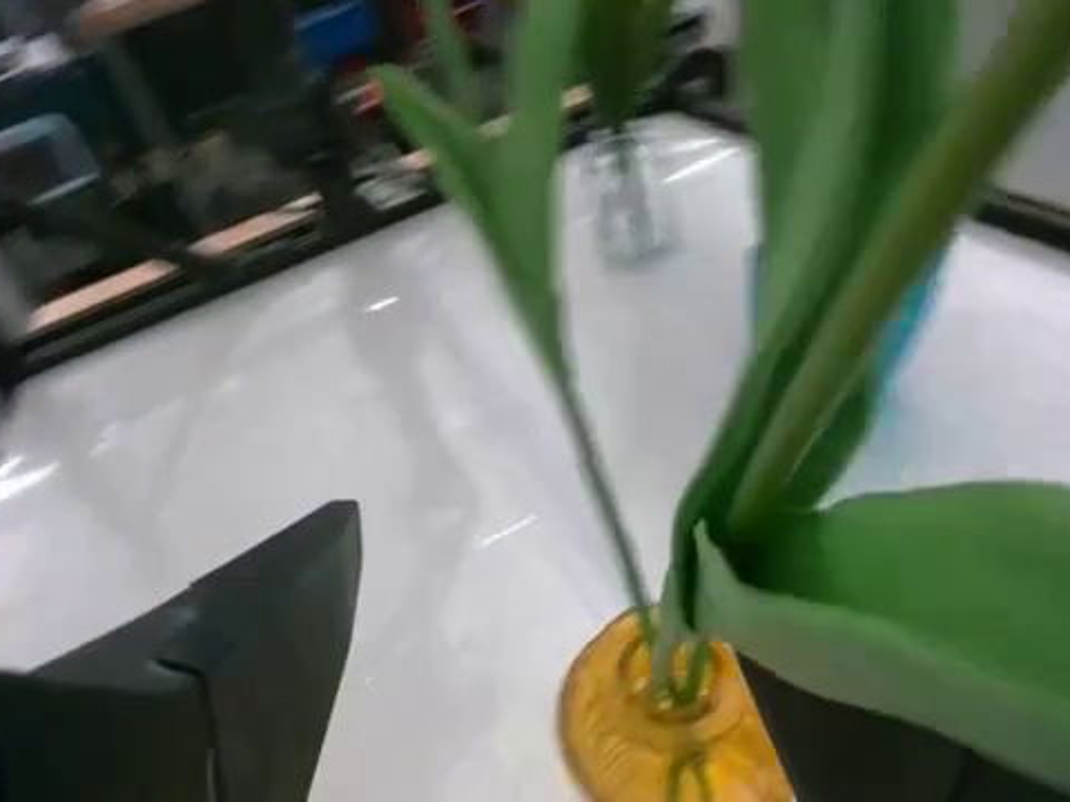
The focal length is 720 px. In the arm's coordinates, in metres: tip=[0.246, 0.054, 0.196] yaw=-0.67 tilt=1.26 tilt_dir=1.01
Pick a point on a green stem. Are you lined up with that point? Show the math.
Green stem: at (890, 259)
Spot straight below the gripper: below the picture
Error right in the picture ~ 0.045 m
Error up in the picture ~ -0.007 m (measured in the arm's xy plane; from this camera angle, the point appears above the landing spot)
Picture right, in the arm's axes = (cos(yaw), sin(yaw)) = (cos(-0.67), sin(-0.67)) = (0.784, -0.621)
Picture up, in the arm's axes = (-sin(yaw), cos(yaw)) = (0.621, 0.784)
Move = error right * picture right + error up * picture up = 0.045 * (0.784, -0.621) + (-0.007) * (0.621, 0.784) = (0.031, -0.033) m
Goal = tip + move = (0.246, 0.054) + (0.031, -0.033) = (0.277, 0.021) m
Length of the move = sqrt(0.031**2 + (-0.033)**2) = 0.045 m
Lined up (within 0.02 m)? 0.045 >= 0.02, so no
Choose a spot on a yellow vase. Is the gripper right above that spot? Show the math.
Yellow vase: at (658, 754)
Spot straight below the gripper: below the picture
Error right in the picture ~ 0.000 m
Error up in the picture ~ 0.014 m
Picture right, in the arm's axes = (cos(yaw), sin(yaw)) = (cos(-0.67), sin(-0.67)) = (0.784, -0.621)
Picture up, in the arm's axes = (-sin(yaw), cos(yaw)) = (0.621, 0.784)
Move = error right * picture right + error up * picture up = 0.000 * (0.784, -0.621) + 0.014 * (0.621, 0.784) = (0.009, 0.011) m
Goal = tip + move = (0.246, 0.054) + (0.009, 0.011) = (0.255, 0.065) m
Length of the move = sqrt(0.009**2 + 0.011**2) = 0.014 m
Lined up (within 0.02 m)? 0.014 < 0.02, so yes
